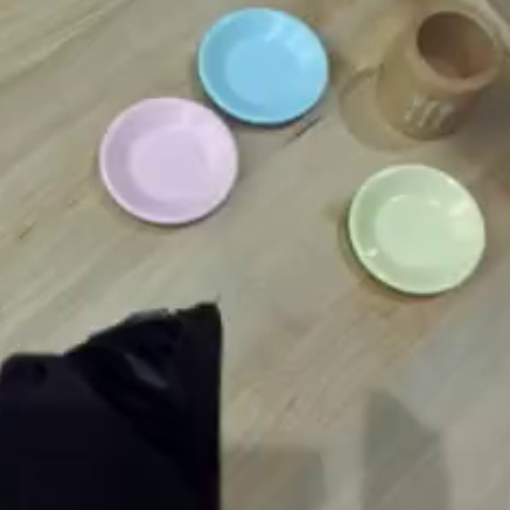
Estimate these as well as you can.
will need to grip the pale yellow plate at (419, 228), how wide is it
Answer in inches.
~3.2 in.

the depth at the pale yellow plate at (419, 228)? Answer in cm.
~46.6 cm.

